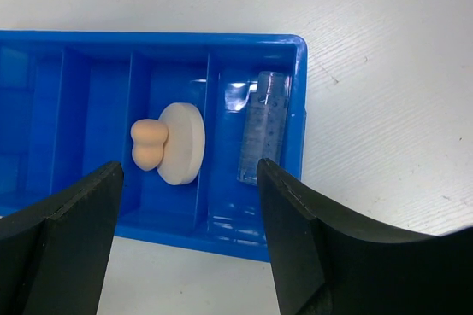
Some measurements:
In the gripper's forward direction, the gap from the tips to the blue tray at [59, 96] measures 7.1 in.
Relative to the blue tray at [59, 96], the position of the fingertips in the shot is lower.
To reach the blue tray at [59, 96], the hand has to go left.
